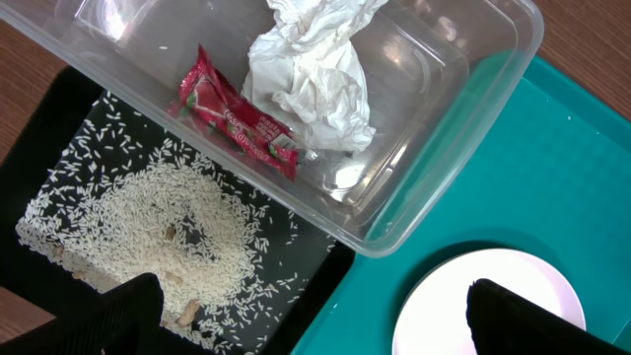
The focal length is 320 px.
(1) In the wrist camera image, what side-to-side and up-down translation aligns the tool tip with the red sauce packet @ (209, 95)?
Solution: Left: 84 mm, then up: 20 mm
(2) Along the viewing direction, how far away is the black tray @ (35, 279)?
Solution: 286 mm
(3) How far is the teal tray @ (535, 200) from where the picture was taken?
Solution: 309 mm
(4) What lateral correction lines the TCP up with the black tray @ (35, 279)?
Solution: Left: 253 mm
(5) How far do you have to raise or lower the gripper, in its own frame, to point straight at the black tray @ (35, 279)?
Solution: Down: 135 mm
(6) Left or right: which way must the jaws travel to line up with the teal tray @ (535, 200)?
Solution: Right
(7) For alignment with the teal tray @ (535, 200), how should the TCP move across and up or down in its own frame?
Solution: Right: 213 mm, then down: 83 mm
